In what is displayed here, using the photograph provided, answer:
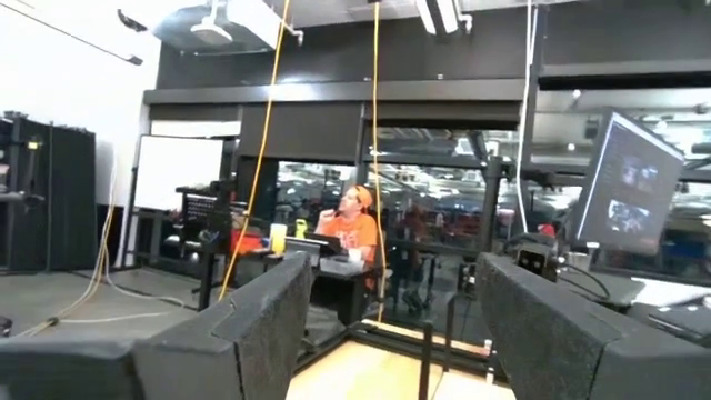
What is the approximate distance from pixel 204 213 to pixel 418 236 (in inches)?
78.82

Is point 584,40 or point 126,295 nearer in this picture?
point 584,40

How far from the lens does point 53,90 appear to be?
12.482ft

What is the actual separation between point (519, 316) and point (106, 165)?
519.7 centimetres

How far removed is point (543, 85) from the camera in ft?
8.933

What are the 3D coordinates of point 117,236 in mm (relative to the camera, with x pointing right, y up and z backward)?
(-2906, -387, -4287)

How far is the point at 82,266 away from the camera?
13.866 feet

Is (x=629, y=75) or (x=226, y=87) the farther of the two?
(x=226, y=87)

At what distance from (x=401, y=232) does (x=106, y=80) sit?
382.1 centimetres

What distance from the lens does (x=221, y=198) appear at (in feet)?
8.111

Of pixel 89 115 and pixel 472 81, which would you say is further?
pixel 89 115

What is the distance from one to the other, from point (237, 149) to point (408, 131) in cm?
184.6

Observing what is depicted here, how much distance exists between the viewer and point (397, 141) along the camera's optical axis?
3456 mm

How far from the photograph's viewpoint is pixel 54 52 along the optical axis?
12.338 ft

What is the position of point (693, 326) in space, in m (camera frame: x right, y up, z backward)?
(0.849, -0.310, -0.904)

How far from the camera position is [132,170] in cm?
431.7

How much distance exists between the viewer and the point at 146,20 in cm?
356.7

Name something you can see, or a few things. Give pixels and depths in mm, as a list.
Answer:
- person (354, 227): 2695 mm
